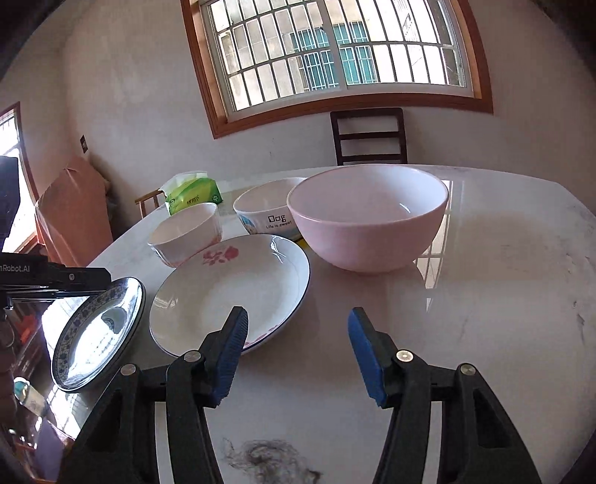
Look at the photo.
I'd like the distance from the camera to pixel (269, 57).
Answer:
975 millimeters
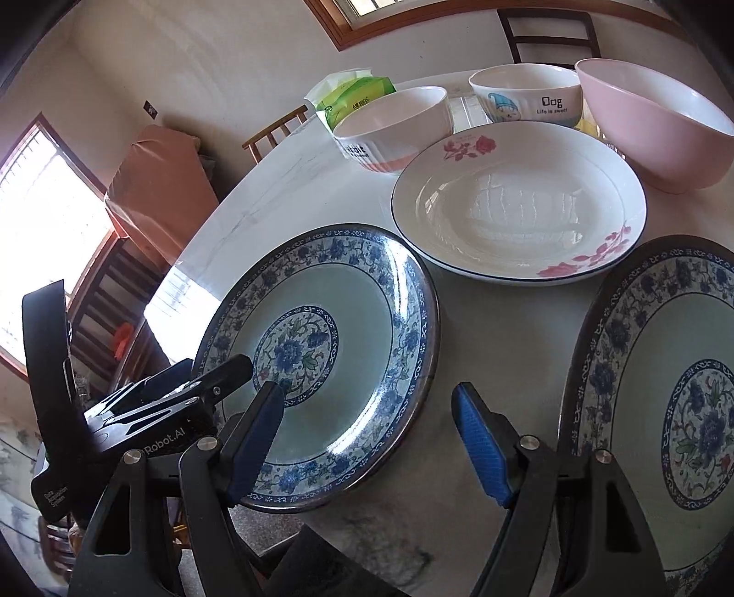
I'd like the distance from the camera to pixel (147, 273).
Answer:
2019 millimeters
